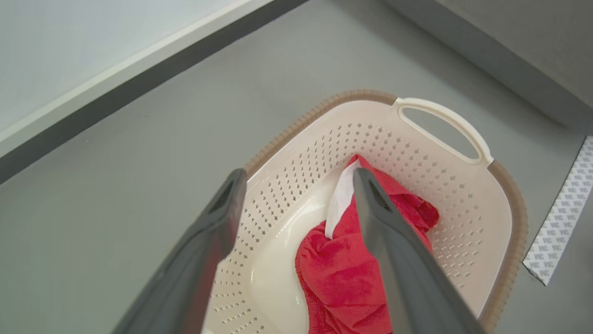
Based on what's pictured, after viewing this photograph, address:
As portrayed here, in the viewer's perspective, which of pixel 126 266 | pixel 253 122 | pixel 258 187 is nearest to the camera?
pixel 258 187

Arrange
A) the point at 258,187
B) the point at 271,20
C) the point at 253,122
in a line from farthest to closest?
the point at 271,20, the point at 253,122, the point at 258,187

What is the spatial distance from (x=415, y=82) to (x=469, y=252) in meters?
0.306

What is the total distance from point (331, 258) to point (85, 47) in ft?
1.290

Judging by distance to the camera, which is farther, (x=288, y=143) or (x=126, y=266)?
(x=126, y=266)

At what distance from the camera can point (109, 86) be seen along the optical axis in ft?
1.229

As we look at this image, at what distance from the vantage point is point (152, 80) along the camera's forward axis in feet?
1.395

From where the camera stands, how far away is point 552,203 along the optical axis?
0.390 meters

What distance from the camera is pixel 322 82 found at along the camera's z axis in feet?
1.521

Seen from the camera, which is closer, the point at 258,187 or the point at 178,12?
the point at 258,187

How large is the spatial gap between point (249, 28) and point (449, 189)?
17.38 inches

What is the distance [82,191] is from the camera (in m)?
0.357

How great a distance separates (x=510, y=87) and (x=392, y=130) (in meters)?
0.289

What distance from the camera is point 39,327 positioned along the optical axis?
0.286 m

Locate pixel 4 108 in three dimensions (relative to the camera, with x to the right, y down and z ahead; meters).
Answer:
(-0.348, -0.069, 0.298)

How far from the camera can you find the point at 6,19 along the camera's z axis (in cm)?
24.6

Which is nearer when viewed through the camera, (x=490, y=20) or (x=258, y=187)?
(x=258, y=187)

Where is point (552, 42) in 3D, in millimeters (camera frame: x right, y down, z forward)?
(335, -162, 326)

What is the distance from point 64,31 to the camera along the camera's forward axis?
293 millimetres

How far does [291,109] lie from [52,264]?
1.229ft

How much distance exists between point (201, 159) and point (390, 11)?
0.488 m

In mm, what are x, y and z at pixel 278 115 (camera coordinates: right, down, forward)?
(-29, -83, 429)

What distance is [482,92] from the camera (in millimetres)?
460
